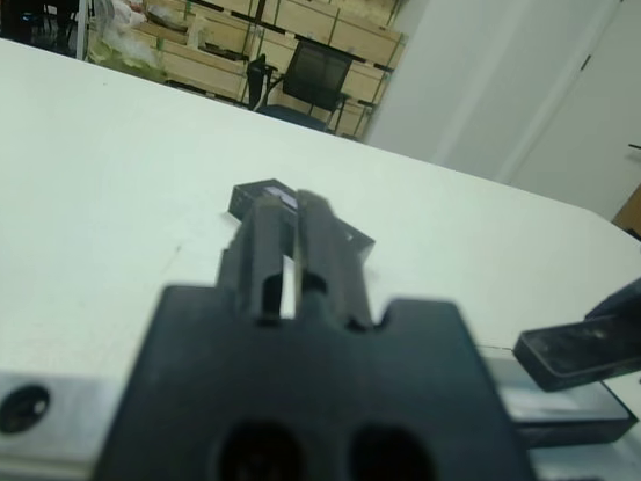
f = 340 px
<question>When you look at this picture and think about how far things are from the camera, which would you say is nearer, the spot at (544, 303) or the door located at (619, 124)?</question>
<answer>the spot at (544, 303)</answer>
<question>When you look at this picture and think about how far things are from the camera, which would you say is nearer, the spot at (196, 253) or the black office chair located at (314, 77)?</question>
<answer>the spot at (196, 253)</answer>
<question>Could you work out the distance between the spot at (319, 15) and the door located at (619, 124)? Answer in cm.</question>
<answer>208.4 centimetres</answer>
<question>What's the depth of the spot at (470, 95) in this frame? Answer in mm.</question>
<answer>2740 millimetres</answer>
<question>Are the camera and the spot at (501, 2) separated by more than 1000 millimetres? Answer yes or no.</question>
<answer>yes</answer>
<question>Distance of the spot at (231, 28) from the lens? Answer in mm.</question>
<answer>2606 millimetres</answer>
